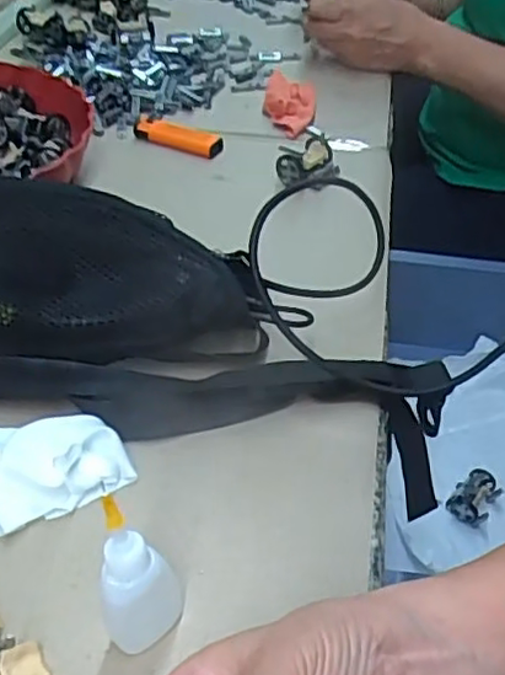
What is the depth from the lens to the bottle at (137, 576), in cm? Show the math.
Edges: (109, 495), (136, 655)
Real size across the view ≈ 6.8 cm
Size in pixels = √((136 - 109)² + (655 - 495)²) = 162 px
Focal length ≈ 740 px
Distance from the camera = focal length · real size / size in pixels = 740 · 6.8 / 162 = 31.1 cm
